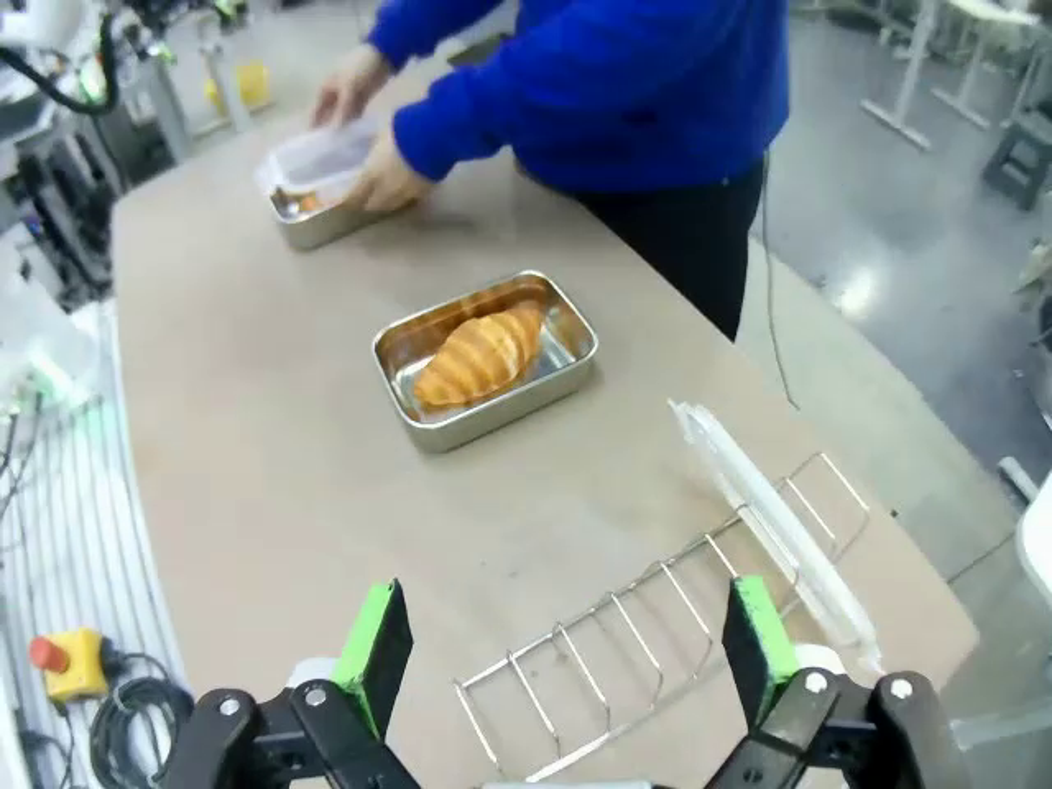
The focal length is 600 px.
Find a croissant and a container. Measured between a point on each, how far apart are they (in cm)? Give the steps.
Croissant: at (487, 352), depth ≈ 54.0 cm
Container: at (403, 349), depth ≈ 55.9 cm
Difference across the image ≈ 8.2 cm
Depth difference = 55.9 - 54.0 = 1.9 cm
Straight-line distance = sqrt(difference across the image^2 + depth difference^2) = sqrt(8.2^2 + 1.9^2) = 8.4 cm
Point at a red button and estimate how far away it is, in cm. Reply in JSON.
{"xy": [50, 656], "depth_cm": 45.3}
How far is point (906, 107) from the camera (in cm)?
260.0
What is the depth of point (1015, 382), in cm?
156.3
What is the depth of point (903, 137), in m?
2.425
